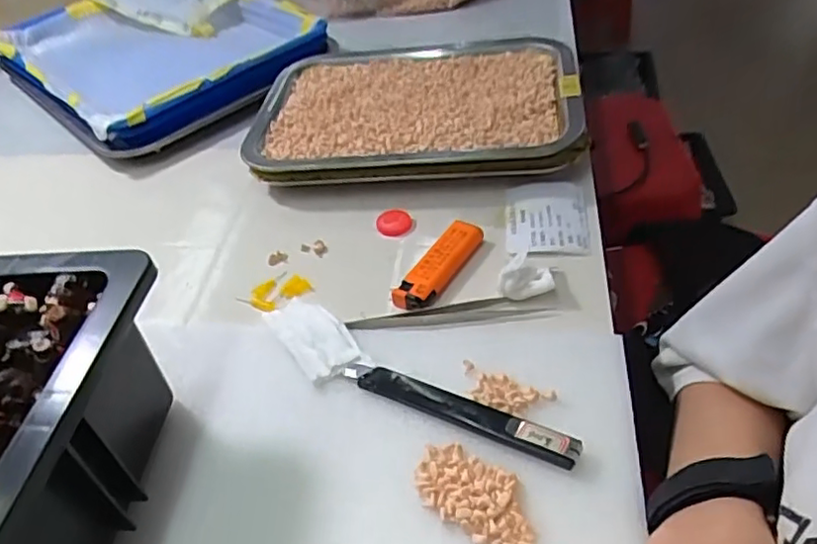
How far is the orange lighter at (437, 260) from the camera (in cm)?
41.6
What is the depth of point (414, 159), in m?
0.521
